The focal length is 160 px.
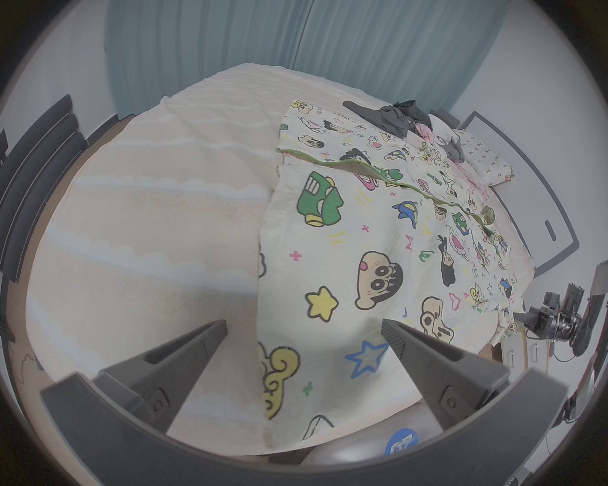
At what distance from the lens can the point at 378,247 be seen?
13.0cm

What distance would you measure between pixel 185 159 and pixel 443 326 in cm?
31.4

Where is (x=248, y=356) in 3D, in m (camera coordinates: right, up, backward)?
(-0.030, -0.064, -0.078)

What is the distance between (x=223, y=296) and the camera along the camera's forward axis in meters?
0.091

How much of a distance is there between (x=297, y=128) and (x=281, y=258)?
0.735 ft

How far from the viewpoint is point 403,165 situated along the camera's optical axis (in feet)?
0.775

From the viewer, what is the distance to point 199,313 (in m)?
0.082

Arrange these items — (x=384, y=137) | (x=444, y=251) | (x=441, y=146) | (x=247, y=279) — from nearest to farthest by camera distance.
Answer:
(x=247, y=279) < (x=444, y=251) < (x=384, y=137) < (x=441, y=146)

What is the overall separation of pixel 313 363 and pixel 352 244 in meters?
0.088

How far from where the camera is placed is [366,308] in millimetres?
109

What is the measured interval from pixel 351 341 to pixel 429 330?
83 millimetres

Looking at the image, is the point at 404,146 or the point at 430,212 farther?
the point at 404,146

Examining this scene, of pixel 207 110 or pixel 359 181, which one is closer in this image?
pixel 359 181

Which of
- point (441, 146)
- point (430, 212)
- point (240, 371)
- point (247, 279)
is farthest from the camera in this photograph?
point (441, 146)

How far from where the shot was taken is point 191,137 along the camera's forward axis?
164 millimetres

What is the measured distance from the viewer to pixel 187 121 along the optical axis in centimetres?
18.5

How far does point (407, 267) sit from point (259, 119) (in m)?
0.287

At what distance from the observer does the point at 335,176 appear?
14.4 cm

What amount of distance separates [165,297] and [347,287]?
0.120m

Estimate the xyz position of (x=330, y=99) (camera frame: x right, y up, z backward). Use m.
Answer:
(0.086, 0.458, -0.417)

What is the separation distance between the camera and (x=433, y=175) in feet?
1.025

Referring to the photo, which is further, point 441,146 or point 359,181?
point 441,146

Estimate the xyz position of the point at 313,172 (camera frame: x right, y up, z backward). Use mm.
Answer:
(9, 62, -138)
